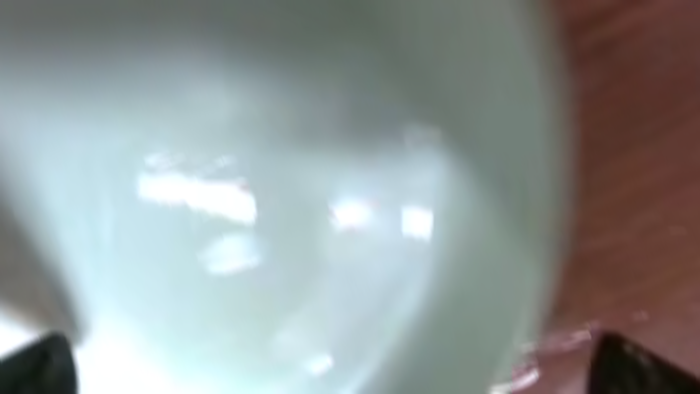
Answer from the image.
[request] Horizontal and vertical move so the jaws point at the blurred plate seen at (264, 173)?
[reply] Move 1.1cm to the left and 3.3cm up.
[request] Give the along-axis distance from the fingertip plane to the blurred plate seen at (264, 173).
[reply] 1.7cm along the approach axis.
